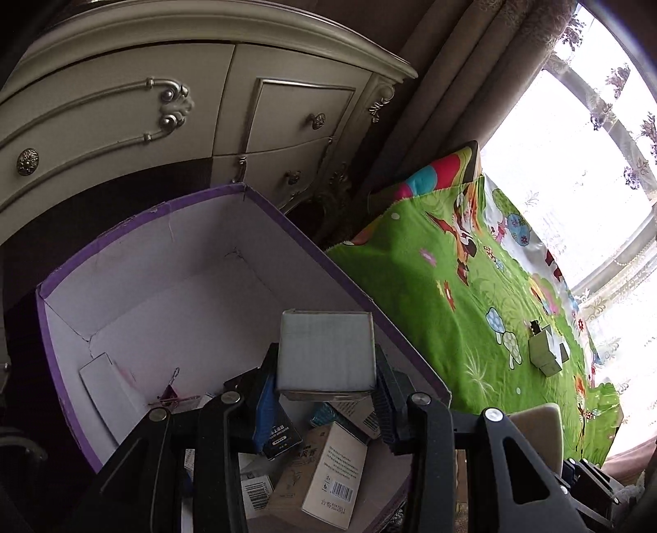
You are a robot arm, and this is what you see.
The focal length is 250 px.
Distance between point (169, 276) and the purple bin near (263, 204) please
Answer: roughly 5.4 inches
Measure the straight-line distance from the binder clip near (170, 393) to the white box near (326, 349).
Answer: roughly 7.0 inches
Guess how far point (147, 266) is from the lens.
Answer: roughly 8.5 inches
Checking: how far is the purple box near (122, 229) from my camera right now?
Answer: roughly 6.5 inches
How far is point (223, 154) from the purple box near (122, 229)?
Answer: roughly 6.5 inches
Checking: how far is point (326, 226) from point (147, 266)?
Answer: roughly 19.1 inches
